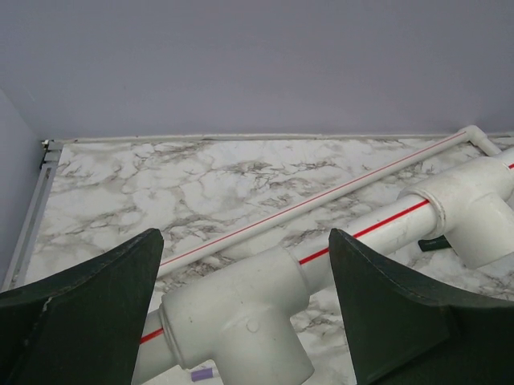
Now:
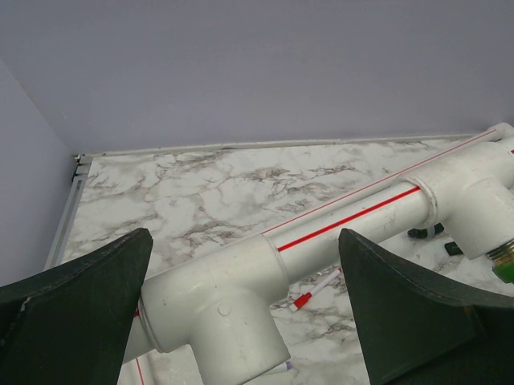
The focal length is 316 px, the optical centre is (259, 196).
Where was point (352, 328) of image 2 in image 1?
[333, 322]
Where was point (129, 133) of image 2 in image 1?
[105, 120]
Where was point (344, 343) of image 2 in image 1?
[325, 336]
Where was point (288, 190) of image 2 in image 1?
[270, 184]
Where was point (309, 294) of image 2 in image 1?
hidden
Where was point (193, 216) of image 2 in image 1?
[174, 209]
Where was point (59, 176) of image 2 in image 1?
[25, 163]
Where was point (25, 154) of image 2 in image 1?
out of view
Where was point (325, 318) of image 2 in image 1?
[307, 312]
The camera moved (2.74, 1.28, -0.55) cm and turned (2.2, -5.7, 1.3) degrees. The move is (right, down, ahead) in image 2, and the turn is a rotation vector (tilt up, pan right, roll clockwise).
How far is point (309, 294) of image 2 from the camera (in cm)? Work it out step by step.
Same point in image 1: hidden, so can't triangulate
Depth ≈ 52.1 cm
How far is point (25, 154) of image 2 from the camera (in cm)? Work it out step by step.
Same point in image 1: out of view, so can't triangulate
Depth ≈ 57.3 cm
